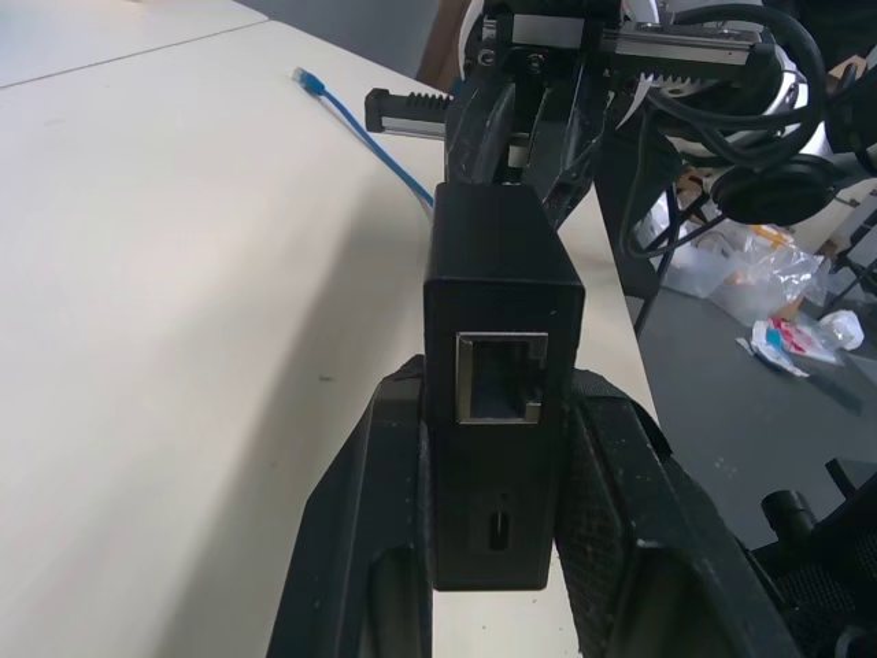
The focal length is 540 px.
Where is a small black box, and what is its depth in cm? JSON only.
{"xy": [503, 372], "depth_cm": 7.2}
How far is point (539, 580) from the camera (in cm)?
8.5
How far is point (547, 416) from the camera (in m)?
0.074
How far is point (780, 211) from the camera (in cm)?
31.0
